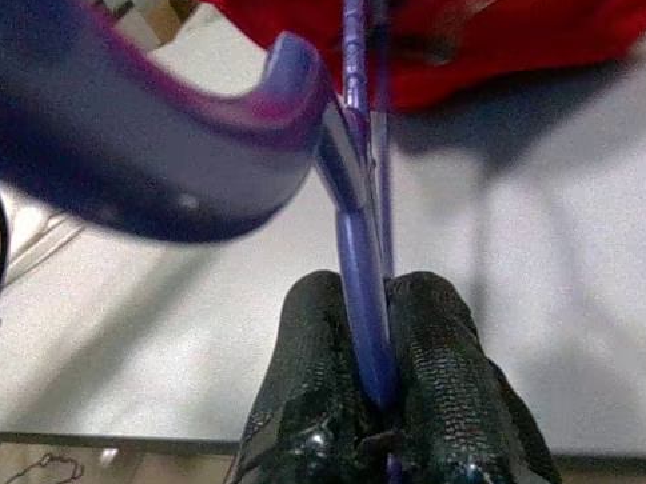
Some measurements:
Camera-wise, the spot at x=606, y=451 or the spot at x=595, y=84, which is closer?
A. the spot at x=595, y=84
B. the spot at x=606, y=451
B
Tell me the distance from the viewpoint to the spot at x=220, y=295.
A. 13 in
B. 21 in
A
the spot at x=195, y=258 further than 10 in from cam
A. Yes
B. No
A
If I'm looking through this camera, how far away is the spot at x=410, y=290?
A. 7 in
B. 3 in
B
